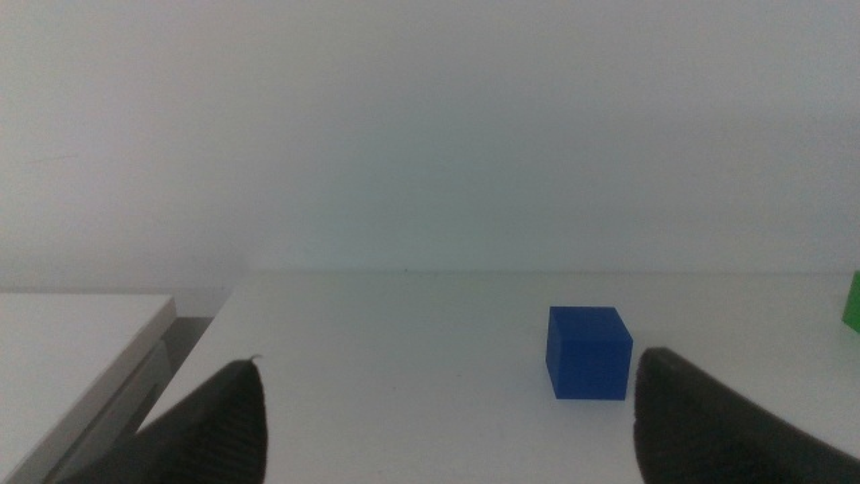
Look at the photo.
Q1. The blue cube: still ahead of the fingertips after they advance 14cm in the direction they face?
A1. Yes

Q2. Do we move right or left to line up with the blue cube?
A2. Right

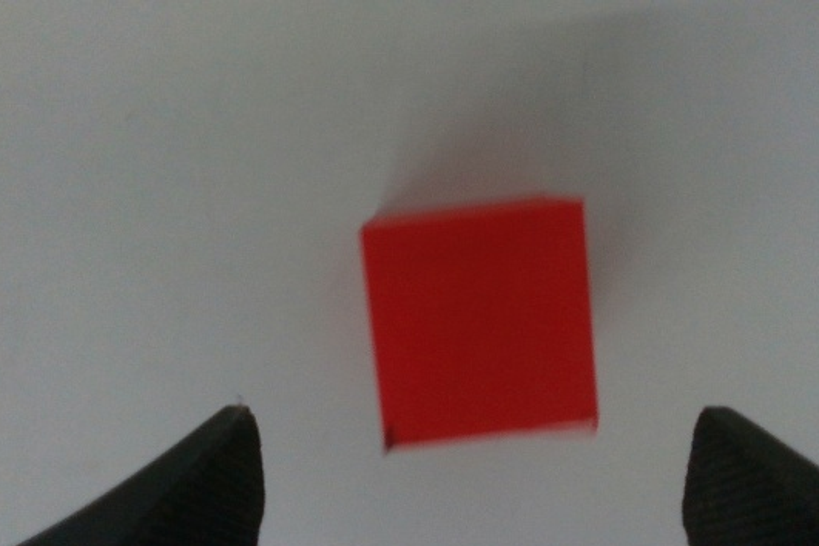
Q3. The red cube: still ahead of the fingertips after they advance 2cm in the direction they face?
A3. Yes

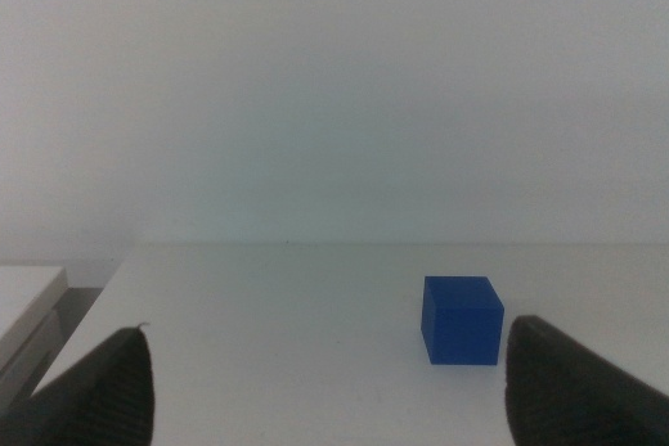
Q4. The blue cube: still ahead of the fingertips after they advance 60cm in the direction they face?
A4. No

